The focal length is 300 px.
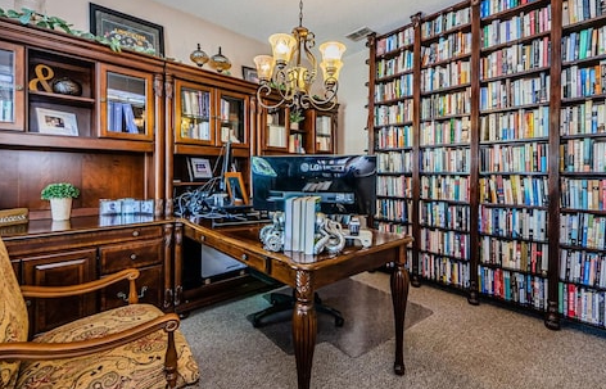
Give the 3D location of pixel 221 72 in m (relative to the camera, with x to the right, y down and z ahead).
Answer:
(-0.82, -1.24, 2.92)

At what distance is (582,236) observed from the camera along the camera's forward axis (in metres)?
2.32

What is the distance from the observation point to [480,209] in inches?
111

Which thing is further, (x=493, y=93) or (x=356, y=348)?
(x=493, y=93)

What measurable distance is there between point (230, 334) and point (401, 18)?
3.46m

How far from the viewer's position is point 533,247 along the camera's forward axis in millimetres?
2542

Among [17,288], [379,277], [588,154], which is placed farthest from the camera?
[379,277]

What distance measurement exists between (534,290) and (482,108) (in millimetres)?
1599

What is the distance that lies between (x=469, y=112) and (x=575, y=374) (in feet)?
6.73

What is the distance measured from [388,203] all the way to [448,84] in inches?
55.8

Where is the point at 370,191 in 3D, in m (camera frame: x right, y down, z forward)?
(0.39, -0.02, 1.78)

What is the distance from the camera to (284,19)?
3.14 m

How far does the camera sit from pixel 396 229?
353 cm

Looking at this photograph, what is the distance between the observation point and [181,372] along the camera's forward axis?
1.18 meters

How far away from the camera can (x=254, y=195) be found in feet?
6.85

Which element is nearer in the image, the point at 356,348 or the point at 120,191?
the point at 356,348

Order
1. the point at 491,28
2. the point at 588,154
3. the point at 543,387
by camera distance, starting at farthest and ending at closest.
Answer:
the point at 491,28
the point at 588,154
the point at 543,387

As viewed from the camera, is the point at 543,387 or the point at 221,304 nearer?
the point at 543,387

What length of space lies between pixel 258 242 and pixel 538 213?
2.32m

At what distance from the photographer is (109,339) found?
100 cm

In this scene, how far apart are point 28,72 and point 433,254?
12.3ft

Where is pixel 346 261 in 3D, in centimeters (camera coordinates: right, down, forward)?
(20, 31, 147)

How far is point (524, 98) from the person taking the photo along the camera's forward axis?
8.27ft
